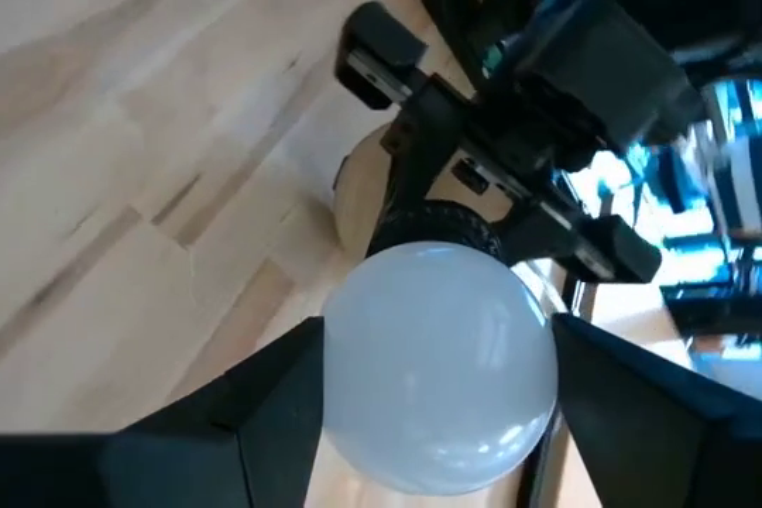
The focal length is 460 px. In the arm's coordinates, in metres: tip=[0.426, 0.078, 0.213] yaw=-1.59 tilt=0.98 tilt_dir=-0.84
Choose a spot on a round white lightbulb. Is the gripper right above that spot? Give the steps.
Round white lightbulb: pixel (438, 370)
Spot straight below the gripper: (445, 332)
Error right in the picture: about -0.015 m
Error up in the picture: about -0.009 m
Picture right, in the arm's axes = (cos(yaw), sin(yaw)) = (cos(-1.59), sin(-1.59)) = (-0.019, -1.000)
Picture up, in the arm's axes = (-sin(yaw), cos(yaw)) = (1.000, -0.019)
Move = error right * picture right + error up * picture up = -0.015 * (-0.019, -1.000) + (-0.009) * (1.000, -0.019) = (-0.009, 0.015) m
Target = tip + move = (0.426, 0.078) + (-0.009, 0.015) = (0.417, 0.093) m
Distance to move = sqrt((-0.009)^2 + 0.015^2) = 0.017 m
Lined up (within 0.02 m)? 0.017 < 0.02, so yes
